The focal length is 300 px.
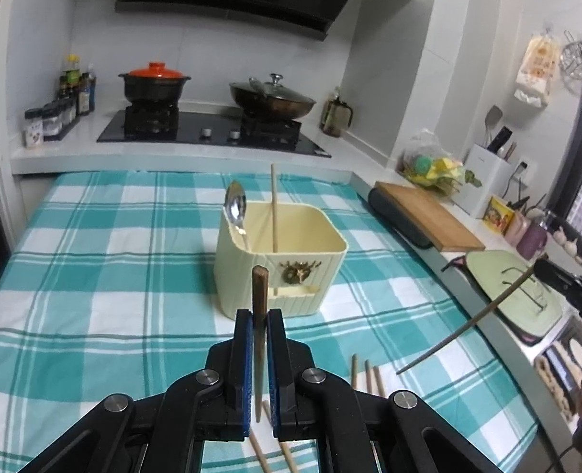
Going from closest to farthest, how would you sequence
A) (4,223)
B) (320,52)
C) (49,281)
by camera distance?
(49,281) < (4,223) < (320,52)

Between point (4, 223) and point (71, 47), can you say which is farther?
point (71, 47)

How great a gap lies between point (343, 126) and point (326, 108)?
0.149m

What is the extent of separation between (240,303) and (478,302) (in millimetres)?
478

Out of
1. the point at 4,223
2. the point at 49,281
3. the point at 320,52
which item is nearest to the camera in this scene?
the point at 49,281

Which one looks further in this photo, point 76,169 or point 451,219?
point 451,219

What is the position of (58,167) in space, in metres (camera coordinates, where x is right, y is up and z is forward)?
(-0.593, 0.185, 0.573)

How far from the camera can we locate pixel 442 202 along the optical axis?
0.956 meters

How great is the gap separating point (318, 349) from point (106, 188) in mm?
577

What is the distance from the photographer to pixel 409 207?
2.434 feet

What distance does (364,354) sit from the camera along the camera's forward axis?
0.410m

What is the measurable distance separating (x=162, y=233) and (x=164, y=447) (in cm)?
52.0

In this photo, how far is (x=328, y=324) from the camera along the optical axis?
44.5 cm

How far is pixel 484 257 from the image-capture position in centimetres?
63.9

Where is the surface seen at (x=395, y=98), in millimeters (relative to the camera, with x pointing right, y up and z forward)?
(421, 533, 1017)

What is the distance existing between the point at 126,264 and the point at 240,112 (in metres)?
1.010

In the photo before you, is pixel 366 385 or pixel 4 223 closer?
pixel 366 385

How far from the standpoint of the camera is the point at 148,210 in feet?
1.839

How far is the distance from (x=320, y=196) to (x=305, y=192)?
0.044 metres

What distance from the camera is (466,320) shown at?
0.538 metres

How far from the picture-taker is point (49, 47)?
57.3 centimetres

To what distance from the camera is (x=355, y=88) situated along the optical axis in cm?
123.6

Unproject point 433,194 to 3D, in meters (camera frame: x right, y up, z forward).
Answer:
(0.523, 0.152, 0.986)
